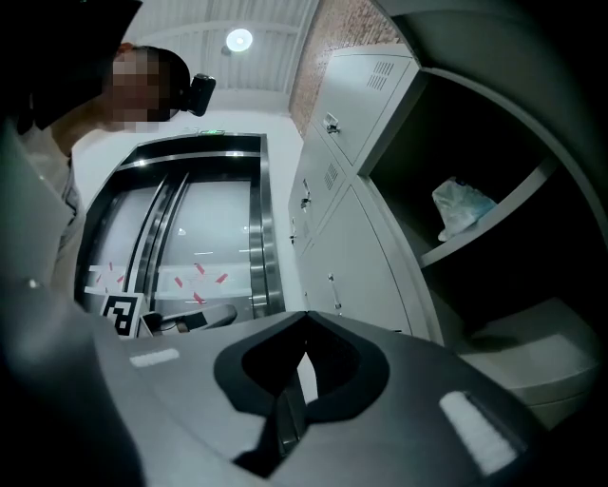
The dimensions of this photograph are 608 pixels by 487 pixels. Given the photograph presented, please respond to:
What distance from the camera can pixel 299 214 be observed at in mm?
720

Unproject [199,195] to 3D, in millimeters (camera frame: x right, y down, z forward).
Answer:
(-1018, -429, 1146)

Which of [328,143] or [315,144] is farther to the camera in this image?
[315,144]

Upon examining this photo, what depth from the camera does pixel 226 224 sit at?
42.43 inches

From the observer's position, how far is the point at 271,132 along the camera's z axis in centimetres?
171.2

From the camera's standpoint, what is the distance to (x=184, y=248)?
88.6 cm

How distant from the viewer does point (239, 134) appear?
55.60 inches

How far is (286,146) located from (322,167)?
1438mm

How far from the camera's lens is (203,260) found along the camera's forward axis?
0.890 meters

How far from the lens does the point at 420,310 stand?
16.6cm

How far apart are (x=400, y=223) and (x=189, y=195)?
1612 mm

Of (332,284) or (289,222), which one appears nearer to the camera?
(332,284)

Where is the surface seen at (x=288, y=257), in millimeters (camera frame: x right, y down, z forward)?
(-108, 99, 849)

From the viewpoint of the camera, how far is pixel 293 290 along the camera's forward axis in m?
0.754

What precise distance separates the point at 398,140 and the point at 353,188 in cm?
14.0

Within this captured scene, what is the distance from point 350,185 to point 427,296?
0.276 meters

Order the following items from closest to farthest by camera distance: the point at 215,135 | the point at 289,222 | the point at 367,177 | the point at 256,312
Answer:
the point at 367,177
the point at 256,312
the point at 289,222
the point at 215,135

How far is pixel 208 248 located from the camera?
0.941 meters

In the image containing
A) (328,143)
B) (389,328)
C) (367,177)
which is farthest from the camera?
(328,143)

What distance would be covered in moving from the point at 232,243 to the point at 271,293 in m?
0.545

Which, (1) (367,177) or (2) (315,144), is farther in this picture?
(2) (315,144)

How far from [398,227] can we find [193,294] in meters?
1.109

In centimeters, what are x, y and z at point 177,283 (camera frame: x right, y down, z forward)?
(-87.2, 29.2, 75.6)
